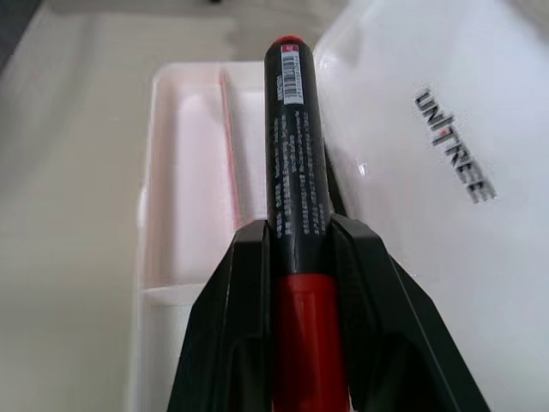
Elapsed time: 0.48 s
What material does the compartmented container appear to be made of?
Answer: The container appears to be made of plastic.
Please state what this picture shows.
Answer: The picture shows a black and red marker held between the dark fingers of a gripper, above a pale compartmented container.
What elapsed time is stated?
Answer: 0.48 s
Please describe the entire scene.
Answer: A dark gripper holds a marker with a black barrel and a red lower section, and printed text and a barcode are visible on the barrel. Beneath it is a pale container with compartments, one of which holds a thin reddish item. To the right is a white surface bearing the word UNITREE, and a plain light surface lies to the left.
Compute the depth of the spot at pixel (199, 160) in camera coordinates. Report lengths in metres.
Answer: 0.184 meters
